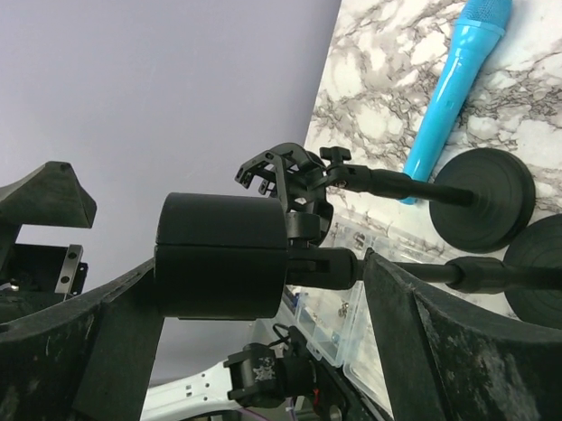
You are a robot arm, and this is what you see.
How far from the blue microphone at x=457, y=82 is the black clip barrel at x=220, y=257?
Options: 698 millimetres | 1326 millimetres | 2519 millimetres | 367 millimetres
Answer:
367 millimetres
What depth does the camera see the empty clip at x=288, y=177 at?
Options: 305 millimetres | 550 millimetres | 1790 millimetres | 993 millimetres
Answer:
305 millimetres
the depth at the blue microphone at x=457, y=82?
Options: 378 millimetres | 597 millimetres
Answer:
378 millimetres
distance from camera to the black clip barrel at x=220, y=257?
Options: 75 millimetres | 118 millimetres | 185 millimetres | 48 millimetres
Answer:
118 millimetres
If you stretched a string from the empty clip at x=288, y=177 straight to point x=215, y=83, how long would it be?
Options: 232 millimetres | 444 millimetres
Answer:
444 millimetres
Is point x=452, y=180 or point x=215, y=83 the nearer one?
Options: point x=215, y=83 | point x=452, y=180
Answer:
point x=452, y=180
